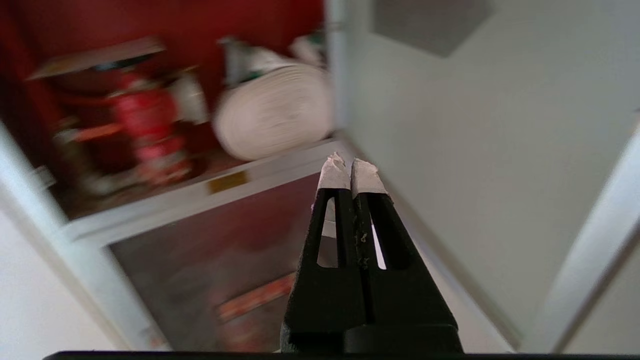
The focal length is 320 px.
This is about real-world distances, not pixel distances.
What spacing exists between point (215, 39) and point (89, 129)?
31.6 centimetres

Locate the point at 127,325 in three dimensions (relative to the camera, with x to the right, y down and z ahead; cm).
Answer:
(-47.3, 35.5, 78.5)

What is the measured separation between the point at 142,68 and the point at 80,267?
0.429 meters

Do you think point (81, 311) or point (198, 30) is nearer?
point (198, 30)

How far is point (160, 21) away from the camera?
65.5 cm

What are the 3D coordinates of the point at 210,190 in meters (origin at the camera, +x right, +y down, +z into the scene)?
(-0.243, 0.021, 0.713)

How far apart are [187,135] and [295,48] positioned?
318 mm

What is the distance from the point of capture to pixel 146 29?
0.651 metres

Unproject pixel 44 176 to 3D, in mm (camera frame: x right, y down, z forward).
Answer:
(-528, -9, 611)

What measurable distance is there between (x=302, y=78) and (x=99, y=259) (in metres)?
0.572

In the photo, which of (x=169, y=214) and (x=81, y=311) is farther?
(x=81, y=311)

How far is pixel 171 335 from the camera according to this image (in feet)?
2.846

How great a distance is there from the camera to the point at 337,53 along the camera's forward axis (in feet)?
2.188

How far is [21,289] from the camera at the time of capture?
844 millimetres

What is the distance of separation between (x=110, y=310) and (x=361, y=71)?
2.552 feet

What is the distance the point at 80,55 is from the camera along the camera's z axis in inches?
23.36

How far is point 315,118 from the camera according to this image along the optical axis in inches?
29.63

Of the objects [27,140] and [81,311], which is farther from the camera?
[81,311]

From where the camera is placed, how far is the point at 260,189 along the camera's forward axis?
2.518ft

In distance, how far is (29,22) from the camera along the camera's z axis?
56.7 centimetres

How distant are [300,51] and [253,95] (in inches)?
5.78
